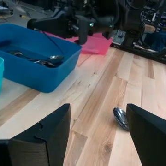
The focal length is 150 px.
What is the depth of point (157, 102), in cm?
38.9
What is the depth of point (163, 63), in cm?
67.3
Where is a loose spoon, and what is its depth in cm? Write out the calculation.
Location: (121, 118)
Endpoints: (117, 106), (125, 129)
Size in the image = sqrt((125 - 117)**2 + (129 - 106)**2) = 24 px
Physical size ~ 4.6 cm
Depth = focal length * physical size / size in the image = 150 * 4.6 / 24 = 28.8 cm
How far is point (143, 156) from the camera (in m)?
0.08
